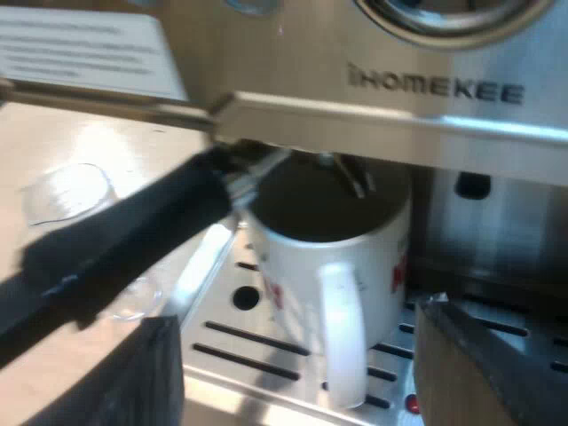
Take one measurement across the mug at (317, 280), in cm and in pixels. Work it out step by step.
Actual span ≈ 7.3 cm
Endpoints: (262, 276), (403, 287)
Span in pixels = √((403 - 262)² + (287 - 276)²) = 141 px
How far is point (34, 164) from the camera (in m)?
0.53
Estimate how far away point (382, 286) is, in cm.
26.1
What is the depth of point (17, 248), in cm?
45.8
